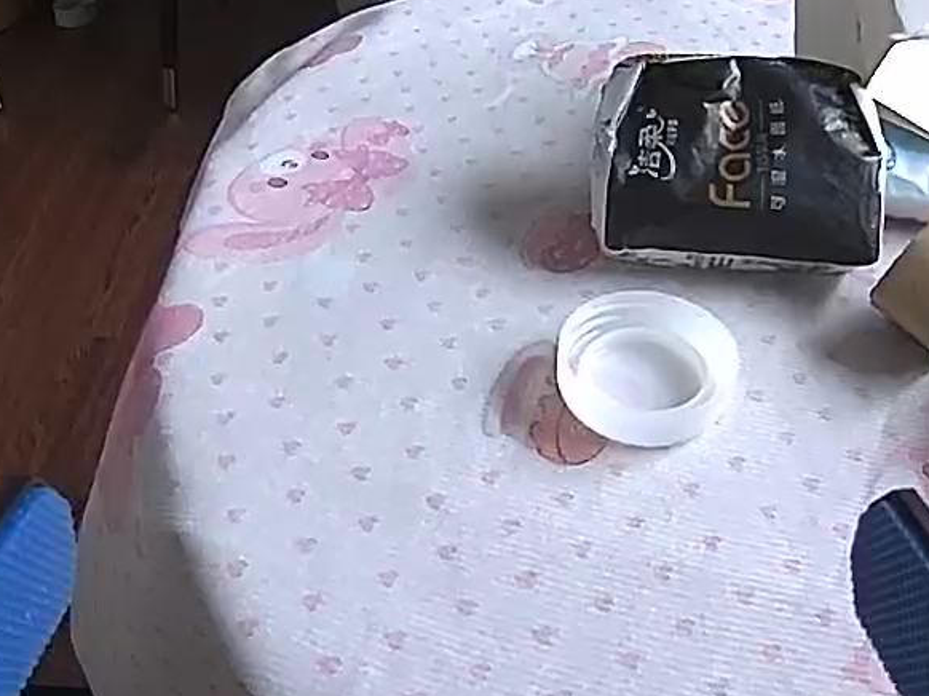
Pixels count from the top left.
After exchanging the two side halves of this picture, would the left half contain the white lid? Yes.
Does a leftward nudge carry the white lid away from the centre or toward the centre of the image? Toward the centre.
